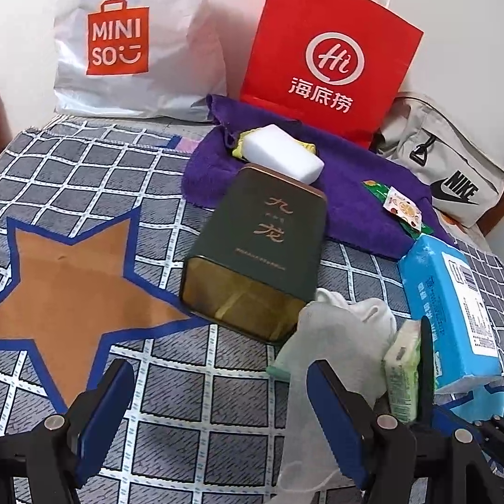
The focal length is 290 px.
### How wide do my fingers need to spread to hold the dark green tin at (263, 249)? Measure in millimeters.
76 mm

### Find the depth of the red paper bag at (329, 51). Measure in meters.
0.276 m

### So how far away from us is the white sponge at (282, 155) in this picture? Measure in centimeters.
27.2 cm

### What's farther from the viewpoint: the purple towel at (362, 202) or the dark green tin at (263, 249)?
the purple towel

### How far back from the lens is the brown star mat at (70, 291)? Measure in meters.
0.191 m

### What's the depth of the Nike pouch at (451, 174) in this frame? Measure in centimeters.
36.2 cm

